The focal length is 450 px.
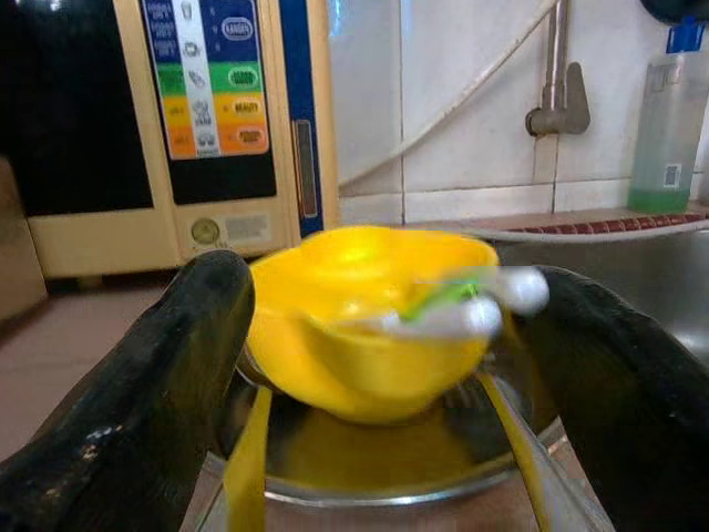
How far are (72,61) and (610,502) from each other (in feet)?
1.111

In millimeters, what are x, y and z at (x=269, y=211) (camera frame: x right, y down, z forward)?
(-65, -39, 326)

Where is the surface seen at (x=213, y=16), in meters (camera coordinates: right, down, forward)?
(-0.093, -0.159, 0.283)

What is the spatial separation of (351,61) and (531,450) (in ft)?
1.515

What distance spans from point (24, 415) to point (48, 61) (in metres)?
0.209

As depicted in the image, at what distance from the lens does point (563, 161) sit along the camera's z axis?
21.29 inches

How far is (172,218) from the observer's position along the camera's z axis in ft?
1.020

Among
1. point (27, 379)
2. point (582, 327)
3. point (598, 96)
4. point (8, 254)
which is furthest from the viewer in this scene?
point (598, 96)

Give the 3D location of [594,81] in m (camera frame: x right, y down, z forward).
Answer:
(0.274, -0.215, 0.521)

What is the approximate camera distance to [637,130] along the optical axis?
0.546 m

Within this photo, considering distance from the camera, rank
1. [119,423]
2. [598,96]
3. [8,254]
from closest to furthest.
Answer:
[119,423] < [8,254] < [598,96]

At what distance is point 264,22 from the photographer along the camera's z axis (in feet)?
0.955

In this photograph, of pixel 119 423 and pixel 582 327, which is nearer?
pixel 119 423

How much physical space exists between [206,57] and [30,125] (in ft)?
0.386

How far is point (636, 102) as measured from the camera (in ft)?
1.760

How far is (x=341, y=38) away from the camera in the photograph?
0.461 m

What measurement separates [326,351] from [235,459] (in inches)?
2.17

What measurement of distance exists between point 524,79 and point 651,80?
0.137 metres

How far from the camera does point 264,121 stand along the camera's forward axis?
0.308 m

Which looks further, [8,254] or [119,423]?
[8,254]

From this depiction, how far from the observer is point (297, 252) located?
0.213 m

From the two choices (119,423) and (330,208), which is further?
(330,208)

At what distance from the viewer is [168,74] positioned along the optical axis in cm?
28.6
